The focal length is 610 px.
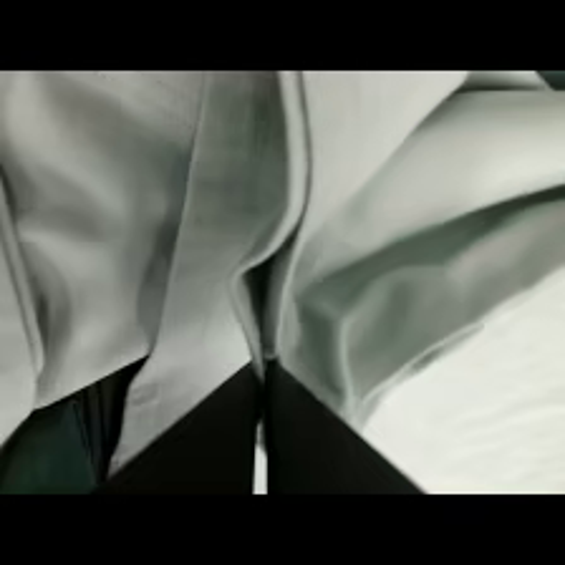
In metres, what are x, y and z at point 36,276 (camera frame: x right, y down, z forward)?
(-0.068, -0.005, 0.181)

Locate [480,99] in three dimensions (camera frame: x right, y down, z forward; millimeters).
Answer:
(69, -61, 193)

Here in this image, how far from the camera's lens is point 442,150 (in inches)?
7.64

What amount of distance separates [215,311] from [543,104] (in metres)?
0.127

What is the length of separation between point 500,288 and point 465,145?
56 mm

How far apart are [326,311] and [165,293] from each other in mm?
55

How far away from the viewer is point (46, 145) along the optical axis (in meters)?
0.167

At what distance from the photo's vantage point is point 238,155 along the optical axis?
0.598 ft

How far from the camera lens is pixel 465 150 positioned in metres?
0.195

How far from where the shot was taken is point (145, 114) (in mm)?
171

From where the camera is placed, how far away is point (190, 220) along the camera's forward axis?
0.617 ft

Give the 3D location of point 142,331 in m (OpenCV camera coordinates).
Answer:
(-0.040, 0.013, 0.201)

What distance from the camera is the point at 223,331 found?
8.18 inches

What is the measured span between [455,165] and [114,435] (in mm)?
149

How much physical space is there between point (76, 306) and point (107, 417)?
0.045m

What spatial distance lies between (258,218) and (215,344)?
0.158 ft

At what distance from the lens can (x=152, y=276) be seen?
0.631 feet

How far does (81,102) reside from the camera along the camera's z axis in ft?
0.540
